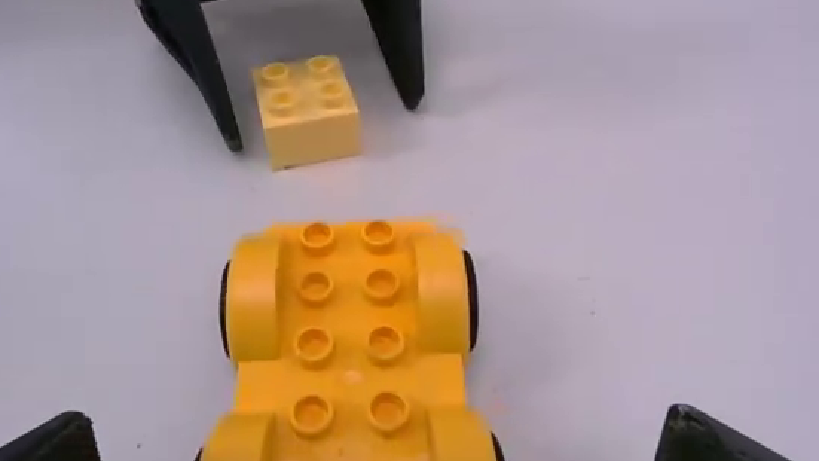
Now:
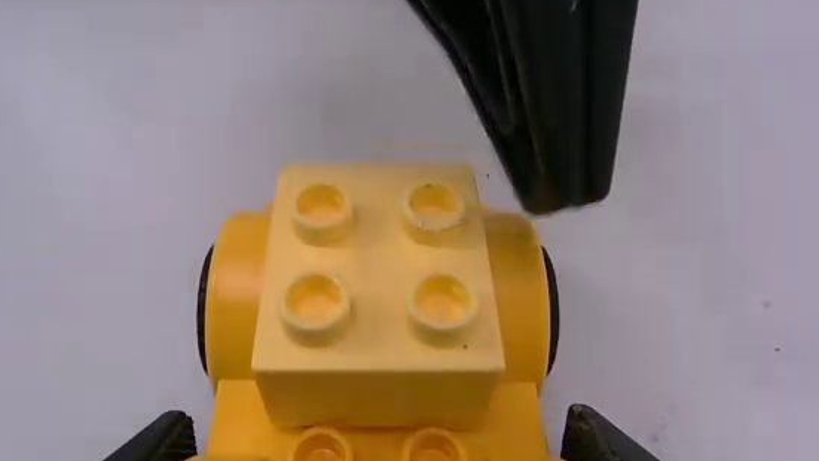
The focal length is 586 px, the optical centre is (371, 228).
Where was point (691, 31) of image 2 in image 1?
[540, 50]
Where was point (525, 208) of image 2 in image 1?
moved
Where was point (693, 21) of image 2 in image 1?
[541, 40]
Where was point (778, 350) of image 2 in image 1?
[592, 312]
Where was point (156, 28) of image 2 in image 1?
[79, 87]
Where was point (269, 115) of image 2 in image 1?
[191, 162]
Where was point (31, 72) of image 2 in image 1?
out of view
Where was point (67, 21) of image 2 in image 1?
out of view
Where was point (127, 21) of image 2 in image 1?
[50, 82]
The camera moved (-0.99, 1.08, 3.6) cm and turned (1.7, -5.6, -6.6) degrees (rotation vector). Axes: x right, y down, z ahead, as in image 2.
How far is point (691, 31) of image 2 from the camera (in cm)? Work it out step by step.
In image 1: (540, 50)
Lens distortion: small
Without the rotation = (540, 50) rotated by (-1.7, 5.6, 6.6) degrees = (621, 87)
Parallax in x = 621 - 691 = -70 px
Pixels from centre = 621 - 371 = 250 px
Depth = (focal length * move right - pixels from centre * move ahead) / parallax = (586 * (-0.99) - 250 * 3.6) / (-70) = (-580.14 - 900) / (-70) = -1480.14 / (-70) = 21.1 cm
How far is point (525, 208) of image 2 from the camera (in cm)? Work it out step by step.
In image 1: it moved, so can't triangulate
Depth ≈ 9.2 cm
